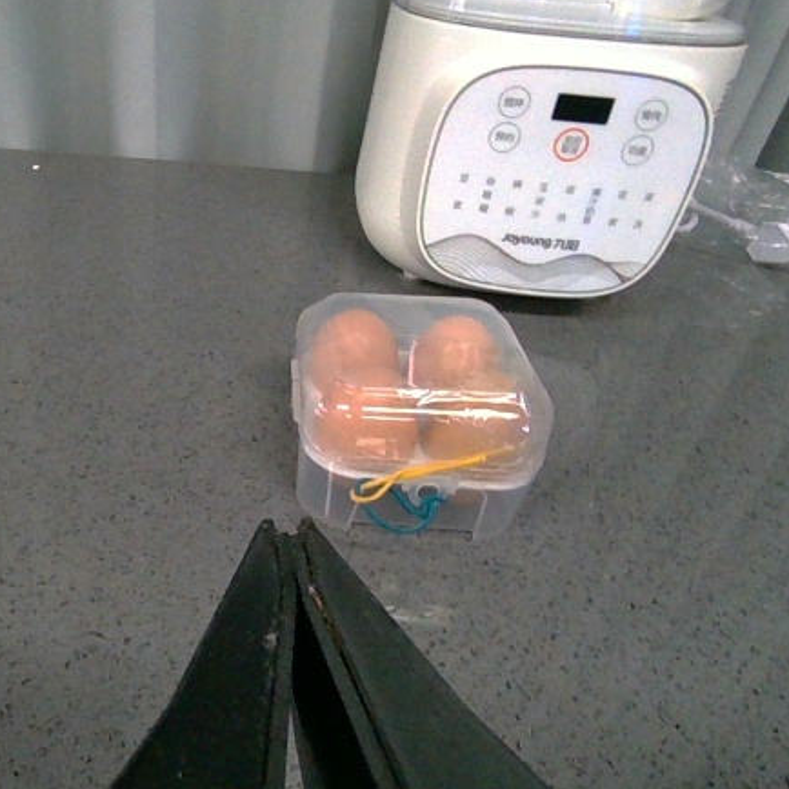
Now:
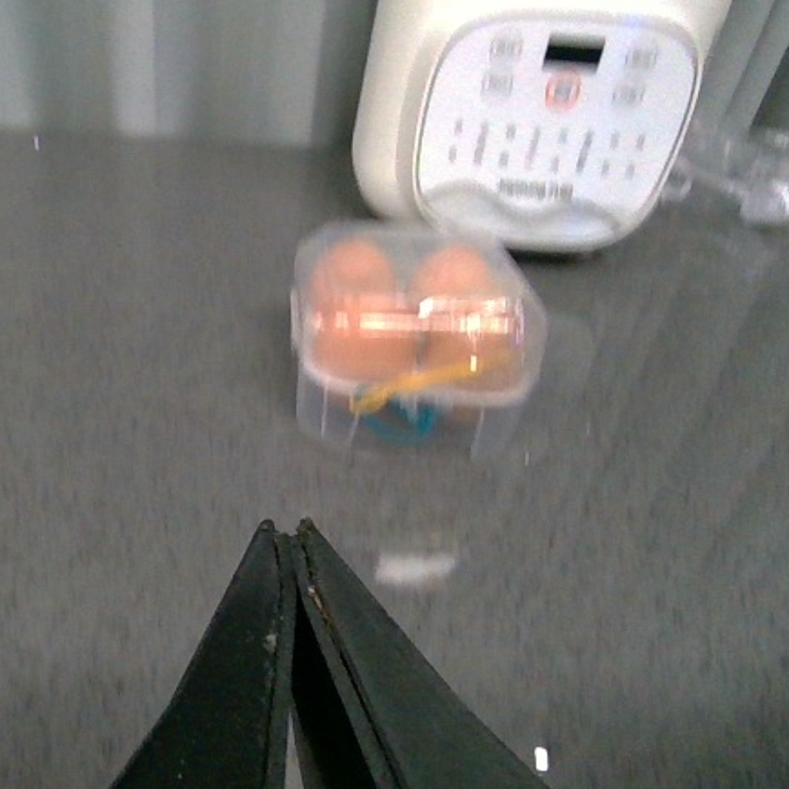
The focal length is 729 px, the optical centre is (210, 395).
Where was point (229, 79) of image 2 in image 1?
[232, 103]
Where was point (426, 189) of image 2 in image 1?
[431, 241]
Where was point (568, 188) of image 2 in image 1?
[574, 241]
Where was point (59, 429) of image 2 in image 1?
[56, 507]
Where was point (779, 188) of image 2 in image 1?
[785, 227]
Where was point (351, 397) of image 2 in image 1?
[354, 487]
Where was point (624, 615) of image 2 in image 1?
[625, 725]
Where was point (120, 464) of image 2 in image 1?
[118, 548]
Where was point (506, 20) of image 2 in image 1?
[515, 75]
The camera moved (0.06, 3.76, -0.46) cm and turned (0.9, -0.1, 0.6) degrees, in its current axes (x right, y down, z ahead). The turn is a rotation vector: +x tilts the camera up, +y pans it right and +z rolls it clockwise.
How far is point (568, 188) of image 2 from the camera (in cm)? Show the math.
In image 1: (574, 241)
Lens distortion: small
With the camera's turn undone = (574, 241) rotated by (-0.9, 0.1, -0.6) degrees = (573, 249)
Disparity in y = 249 - 188 = 61 px
Pixels from centre = 249 - 395 = -146 px
Depth = (focal length · move down - pixels from centre · move ahead) / disparity = (729 · 3.76 - (-146) · (-0.46)) / 61 = (2741.04 - 67.16) / 61 = 2673.88 / 61 = 43.8 cm
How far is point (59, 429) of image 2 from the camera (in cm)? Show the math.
In image 1: (56, 507)
Lens distortion: small
With the camera's turn undone = (56, 507) rotated by (-0.9, 0.1, -0.6) degrees = (58, 520)
Disparity in y = 520 - 429 = 91 px
Pixels from centre = 520 - 395 = 125 px
Depth = (focal length · move down - pixels from centre · move ahead) / disparity = (729 · 3.76 - 125 · (-0.46)) / 91 = (2741.04 - (-57.5)) / 91 = 2798.54 / 91 = 30.8 cm
